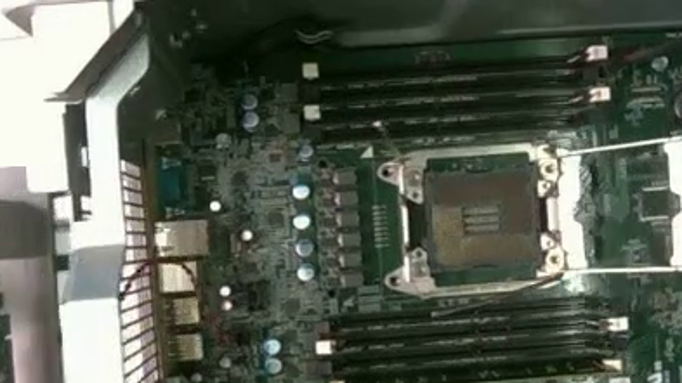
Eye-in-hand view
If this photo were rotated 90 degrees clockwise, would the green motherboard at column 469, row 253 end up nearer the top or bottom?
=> bottom
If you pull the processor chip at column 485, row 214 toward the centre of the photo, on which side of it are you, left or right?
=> left
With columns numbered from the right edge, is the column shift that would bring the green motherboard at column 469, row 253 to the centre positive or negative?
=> positive
